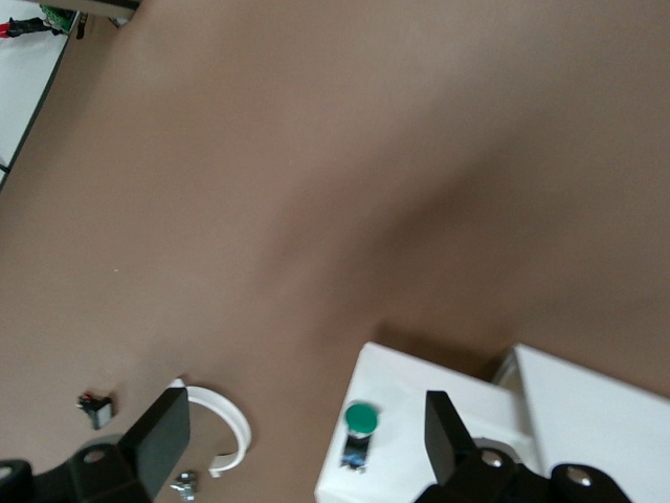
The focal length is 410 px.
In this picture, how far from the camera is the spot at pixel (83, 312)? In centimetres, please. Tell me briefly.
63.8 cm, roughly.
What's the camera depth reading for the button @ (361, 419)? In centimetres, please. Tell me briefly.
Maybe 45.6 cm.
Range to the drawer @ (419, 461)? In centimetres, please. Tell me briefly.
Maybe 53.1 cm.
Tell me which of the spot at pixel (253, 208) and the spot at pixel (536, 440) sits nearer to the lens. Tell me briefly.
Closer: the spot at pixel (536, 440)
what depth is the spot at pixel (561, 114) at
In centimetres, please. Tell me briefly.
Roughly 37.4 cm from the viewpoint.
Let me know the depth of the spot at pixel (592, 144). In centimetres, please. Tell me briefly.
Depth: 37.7 cm.
